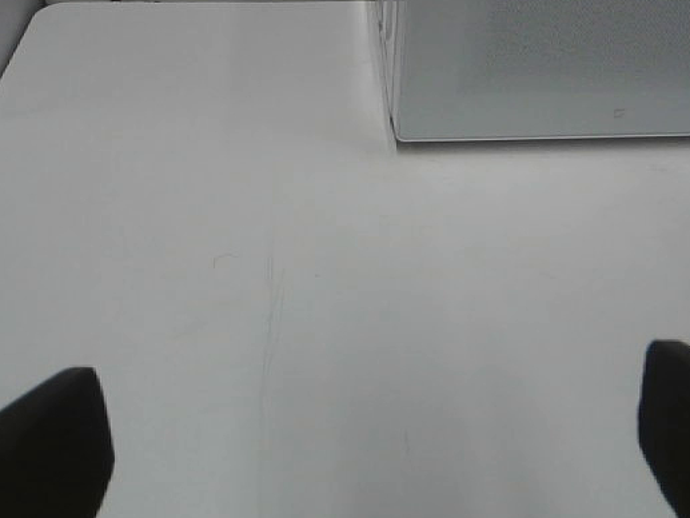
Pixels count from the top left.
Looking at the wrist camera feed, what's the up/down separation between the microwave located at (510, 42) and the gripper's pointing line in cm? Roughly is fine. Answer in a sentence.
You need 4cm up.
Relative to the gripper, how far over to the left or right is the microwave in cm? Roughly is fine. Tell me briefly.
10cm to the right to line up with the microwave.
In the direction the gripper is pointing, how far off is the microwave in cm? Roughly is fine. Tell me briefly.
39cm.
